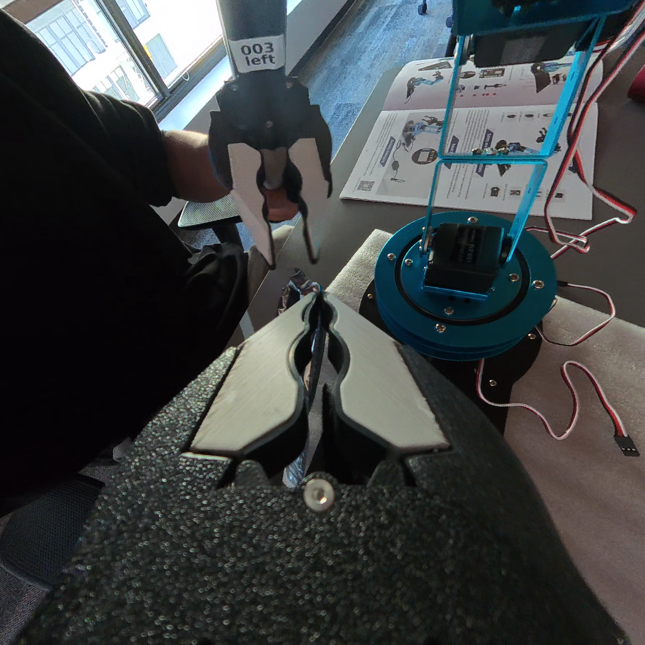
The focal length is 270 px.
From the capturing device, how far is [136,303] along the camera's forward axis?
0.345 metres

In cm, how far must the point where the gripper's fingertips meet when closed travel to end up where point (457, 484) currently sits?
11.1

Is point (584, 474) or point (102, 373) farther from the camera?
point (102, 373)

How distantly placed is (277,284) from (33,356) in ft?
0.816

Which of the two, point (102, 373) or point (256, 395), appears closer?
point (256, 395)

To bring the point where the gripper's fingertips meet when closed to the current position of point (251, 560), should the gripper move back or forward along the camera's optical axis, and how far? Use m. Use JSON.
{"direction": "back", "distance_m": 0.109}

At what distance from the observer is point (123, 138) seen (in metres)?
0.344

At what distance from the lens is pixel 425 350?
0.656ft

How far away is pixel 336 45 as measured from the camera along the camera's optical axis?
2256mm

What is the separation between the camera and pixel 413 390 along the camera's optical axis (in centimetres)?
7.9

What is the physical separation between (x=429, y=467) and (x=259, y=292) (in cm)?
30.6

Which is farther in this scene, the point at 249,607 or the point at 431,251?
the point at 431,251

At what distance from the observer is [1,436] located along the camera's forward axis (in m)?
0.251

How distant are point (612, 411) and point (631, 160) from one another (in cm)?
30.3

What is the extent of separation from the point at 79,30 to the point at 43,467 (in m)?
1.973

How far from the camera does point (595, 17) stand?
4.22 inches

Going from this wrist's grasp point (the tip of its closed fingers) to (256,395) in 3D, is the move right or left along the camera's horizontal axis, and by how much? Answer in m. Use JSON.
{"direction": "left", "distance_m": 0.018}

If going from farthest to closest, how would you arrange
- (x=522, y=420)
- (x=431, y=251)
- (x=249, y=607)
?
(x=522, y=420), (x=431, y=251), (x=249, y=607)

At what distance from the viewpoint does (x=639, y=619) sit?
0.520 ft

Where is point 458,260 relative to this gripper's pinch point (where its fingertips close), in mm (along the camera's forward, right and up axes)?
(22, 88, 25)

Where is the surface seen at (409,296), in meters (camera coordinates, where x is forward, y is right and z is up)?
(0.200, 0.064, 0.019)

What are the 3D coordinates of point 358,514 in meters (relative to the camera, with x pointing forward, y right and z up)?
(0.049, 0.007, -0.035)

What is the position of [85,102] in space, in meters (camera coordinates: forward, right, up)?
(0.306, -0.268, 0.249)

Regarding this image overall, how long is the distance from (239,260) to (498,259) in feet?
1.402

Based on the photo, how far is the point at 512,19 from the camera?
103 millimetres

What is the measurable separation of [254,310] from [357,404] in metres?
0.273

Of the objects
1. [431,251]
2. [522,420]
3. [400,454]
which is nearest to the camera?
[400,454]
